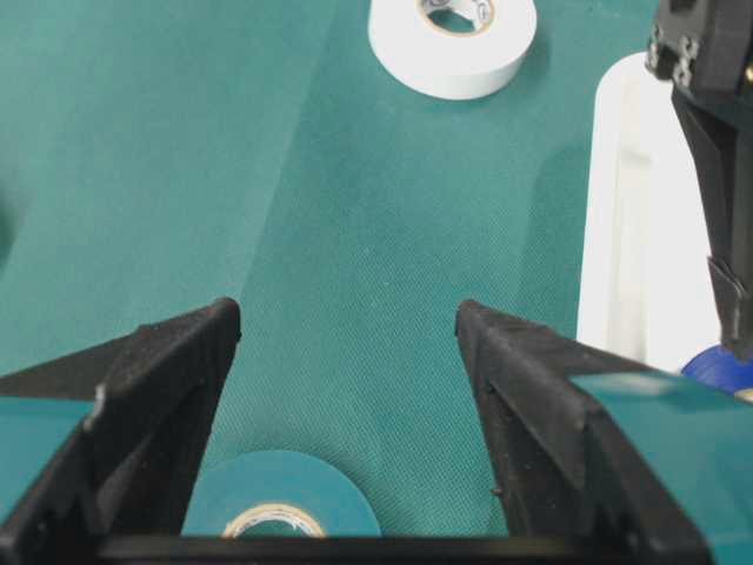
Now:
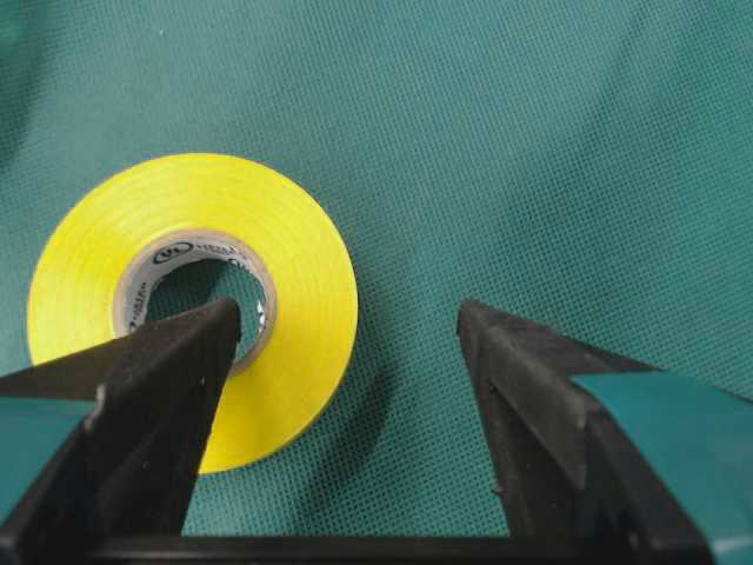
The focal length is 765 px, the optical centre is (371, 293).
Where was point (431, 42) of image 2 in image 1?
[32, 47]
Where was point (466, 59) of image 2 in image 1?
[56, 54]
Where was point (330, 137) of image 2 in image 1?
out of view
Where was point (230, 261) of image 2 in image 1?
out of view
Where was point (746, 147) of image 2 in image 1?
[239, 79]
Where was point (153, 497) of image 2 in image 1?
on the gripper
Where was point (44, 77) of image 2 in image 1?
out of view
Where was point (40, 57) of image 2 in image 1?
out of view
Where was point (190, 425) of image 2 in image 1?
on the gripper
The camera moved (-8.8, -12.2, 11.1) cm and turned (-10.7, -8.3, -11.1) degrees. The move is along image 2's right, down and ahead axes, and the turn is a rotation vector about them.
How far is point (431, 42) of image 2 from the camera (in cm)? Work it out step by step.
Same point in image 1: (32, 47)
Lens distortion: small
Without the rotation = (32, 47) rotated by (10.7, 8.3, 11.1) degrees = (202, -160)
Parallax in x = 202 − 431 = -229 px
Pixels from centre = 202 − 371 = -169 px
Depth = (focal length × move right − pixels from centre × move ahead) / parallax = (765 × (-8.8) − (-169) × 11.1) / (-229) = (-6732 − (-1875.9)) / (-229) = -4856.1 / (-229) = 21.2 cm
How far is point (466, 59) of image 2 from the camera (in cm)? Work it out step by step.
Same point in image 1: (56, 54)
Lens distortion: small
Without the rotation = (56, 54) rotated by (10.7, 8.3, 11.1) degrees = (225, -149)
Parallax in x = 225 − 466 = -241 px
Pixels from centre = 225 − 371 = -146 px
Depth = (focal length × move right − pixels from centre × move ahead) / parallax = (765 × (-8.8) − (-146) × 11.1) / (-241) = (-6732 − (-1620.6)) / (-241) = -5111.4 / (-241) = 21.2 cm
